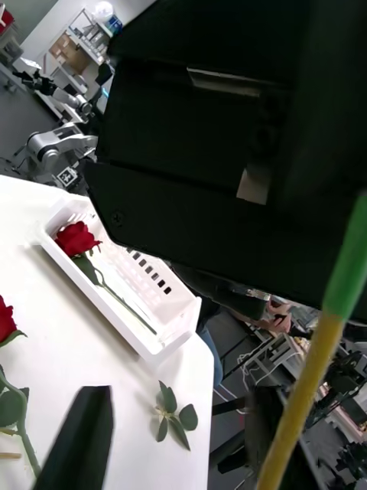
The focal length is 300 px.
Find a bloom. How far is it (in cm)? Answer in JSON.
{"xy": [76, 239], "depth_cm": 61.6}
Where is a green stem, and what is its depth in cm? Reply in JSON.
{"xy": [21, 424], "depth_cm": 29.9}
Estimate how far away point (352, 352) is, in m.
1.014
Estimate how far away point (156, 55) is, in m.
0.076
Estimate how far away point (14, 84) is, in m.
4.672
